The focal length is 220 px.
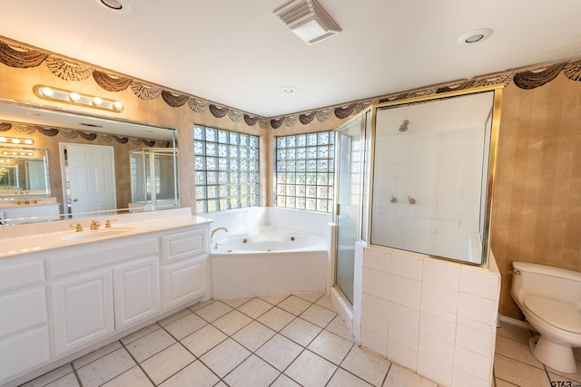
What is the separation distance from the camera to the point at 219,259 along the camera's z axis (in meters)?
2.46

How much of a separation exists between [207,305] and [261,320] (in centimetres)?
65

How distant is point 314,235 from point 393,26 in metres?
2.48

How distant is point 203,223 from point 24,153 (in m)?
1.44

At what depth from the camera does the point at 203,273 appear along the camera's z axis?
2381mm

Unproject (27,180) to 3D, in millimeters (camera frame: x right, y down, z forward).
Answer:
(-2048, -99, 1743)

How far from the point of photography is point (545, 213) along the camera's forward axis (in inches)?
76.0

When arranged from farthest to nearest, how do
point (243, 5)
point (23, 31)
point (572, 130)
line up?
point (572, 130) > point (23, 31) > point (243, 5)

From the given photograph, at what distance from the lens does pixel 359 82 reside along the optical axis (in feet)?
7.51

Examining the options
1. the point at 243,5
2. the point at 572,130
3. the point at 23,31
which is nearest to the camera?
the point at 243,5

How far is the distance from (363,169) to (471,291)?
1073 millimetres

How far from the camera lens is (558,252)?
6.23 ft

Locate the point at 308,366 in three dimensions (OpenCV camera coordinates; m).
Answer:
(0.13, 1.25, 1.61)

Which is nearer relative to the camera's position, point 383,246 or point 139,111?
point 383,246

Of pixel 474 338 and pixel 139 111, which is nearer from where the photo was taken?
pixel 474 338

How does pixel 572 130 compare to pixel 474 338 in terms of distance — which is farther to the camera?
pixel 572 130

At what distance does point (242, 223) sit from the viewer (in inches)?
135

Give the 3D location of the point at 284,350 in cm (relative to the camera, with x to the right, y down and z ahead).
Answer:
(-5, 123, 176)

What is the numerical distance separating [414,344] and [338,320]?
2.33ft

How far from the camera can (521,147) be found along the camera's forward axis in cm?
199

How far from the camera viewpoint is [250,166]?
12.0 feet

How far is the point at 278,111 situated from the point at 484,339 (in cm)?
317

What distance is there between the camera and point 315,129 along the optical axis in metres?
3.25
